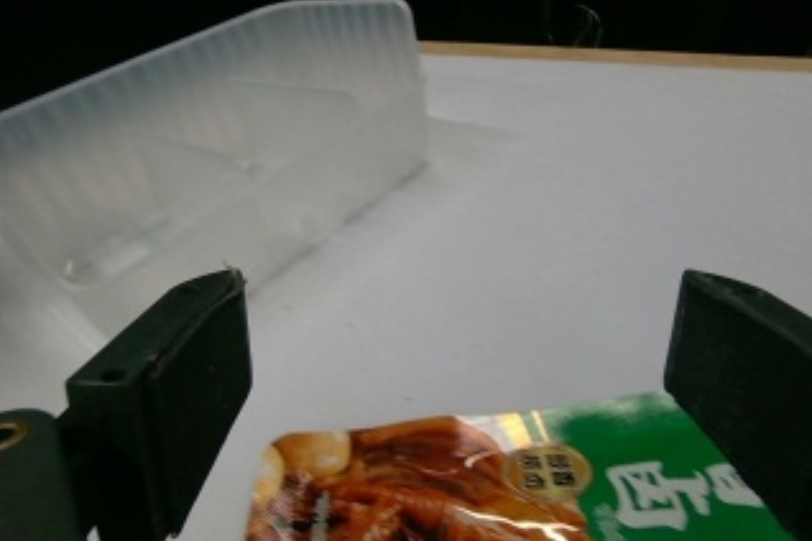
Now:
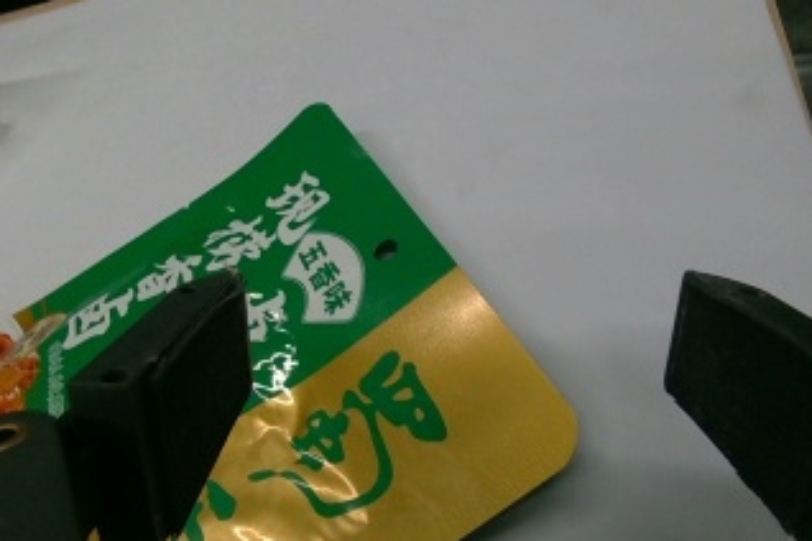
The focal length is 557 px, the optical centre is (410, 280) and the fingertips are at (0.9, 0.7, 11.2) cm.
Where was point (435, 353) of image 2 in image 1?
out of view
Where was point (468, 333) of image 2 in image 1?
out of view
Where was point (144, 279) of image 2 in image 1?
[716, 467]
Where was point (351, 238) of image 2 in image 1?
out of view
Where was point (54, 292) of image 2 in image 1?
[552, 411]
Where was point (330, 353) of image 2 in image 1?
out of view
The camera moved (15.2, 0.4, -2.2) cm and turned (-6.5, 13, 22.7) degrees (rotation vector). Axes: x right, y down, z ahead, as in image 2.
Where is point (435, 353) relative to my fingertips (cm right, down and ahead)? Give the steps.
In image 1: out of view, so can't triangulate
Depth by eye: about 14.4 cm
Right of the camera = (x - centre x) * depth / focal length = (435 - 410) * 14.4 / 557 = 0.6 cm
Down from the camera = (y - centre y) * depth / focal length = (353 - 280) * 14.4 / 557 = 1.9 cm
Offset = (right, down, depth) - fingertips = (0.6, 1.9, 14.4) - (0.9, 0.7, 11.2) = (-0.3, 1.2, 3.2) cm
Between the fingers? no
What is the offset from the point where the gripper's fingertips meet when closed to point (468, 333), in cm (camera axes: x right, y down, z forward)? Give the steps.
In image 1: out of view, so can't triangulate
Depth by eye: about 14.4 cm
Right of the camera = (x - centre x) * depth / focal length = (468 - 410) * 14.4 / 557 = 1.5 cm
Down from the camera = (y - centre y) * depth / focal length = (333 - 280) * 14.4 / 557 = 1.4 cm
Offset = (right, down, depth) - fingertips = (1.5, 1.4, 14.4) - (0.9, 0.7, 11.2) = (0.6, 0.7, 3.2) cm
Between the fingers? no
